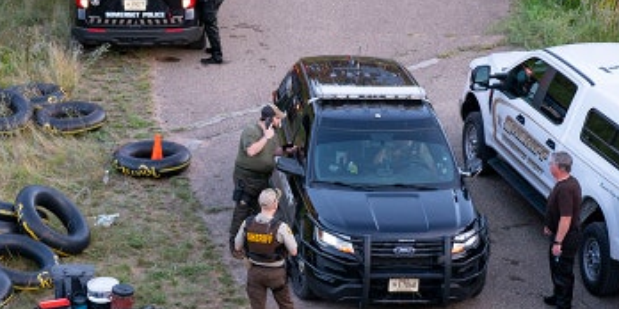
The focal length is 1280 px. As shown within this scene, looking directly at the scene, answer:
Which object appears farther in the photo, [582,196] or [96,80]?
[96,80]

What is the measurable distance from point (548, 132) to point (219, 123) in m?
4.80

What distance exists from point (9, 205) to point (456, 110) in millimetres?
6814

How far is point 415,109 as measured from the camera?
1327 centimetres

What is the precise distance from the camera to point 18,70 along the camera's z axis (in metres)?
17.3

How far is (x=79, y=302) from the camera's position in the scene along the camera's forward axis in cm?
1144

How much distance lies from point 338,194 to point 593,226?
2.50 meters

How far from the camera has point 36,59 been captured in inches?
700

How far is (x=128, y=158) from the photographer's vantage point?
14.8 m

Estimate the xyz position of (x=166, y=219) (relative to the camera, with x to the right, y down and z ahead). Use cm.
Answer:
(-156, 71, 1386)

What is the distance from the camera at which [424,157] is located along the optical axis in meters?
12.9

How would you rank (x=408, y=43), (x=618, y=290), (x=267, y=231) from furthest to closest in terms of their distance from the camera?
(x=408, y=43), (x=618, y=290), (x=267, y=231)

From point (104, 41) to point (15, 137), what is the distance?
137 inches

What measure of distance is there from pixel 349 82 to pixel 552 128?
7.11ft

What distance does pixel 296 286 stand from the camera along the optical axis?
12.4 m

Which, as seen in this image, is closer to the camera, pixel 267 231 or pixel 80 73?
pixel 267 231

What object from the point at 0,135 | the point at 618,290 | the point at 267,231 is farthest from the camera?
the point at 0,135

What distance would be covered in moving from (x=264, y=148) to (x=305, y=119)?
76cm

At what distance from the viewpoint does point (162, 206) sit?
46.5 feet

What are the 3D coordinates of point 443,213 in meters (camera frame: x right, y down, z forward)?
(1.26, 0.56, 12.12)

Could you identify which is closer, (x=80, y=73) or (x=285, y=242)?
(x=285, y=242)

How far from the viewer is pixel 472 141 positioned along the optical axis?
615 inches

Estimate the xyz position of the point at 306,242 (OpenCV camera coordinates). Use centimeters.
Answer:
(-2, 83, 1200)
